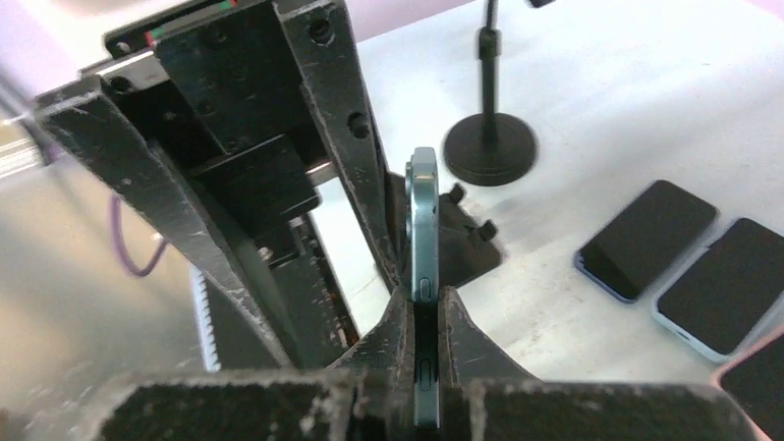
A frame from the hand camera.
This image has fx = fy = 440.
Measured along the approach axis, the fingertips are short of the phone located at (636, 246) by seven inches.
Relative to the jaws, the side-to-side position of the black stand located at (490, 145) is three inches right.
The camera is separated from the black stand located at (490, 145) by twenty inches.
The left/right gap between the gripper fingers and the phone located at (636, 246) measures eight inches right.
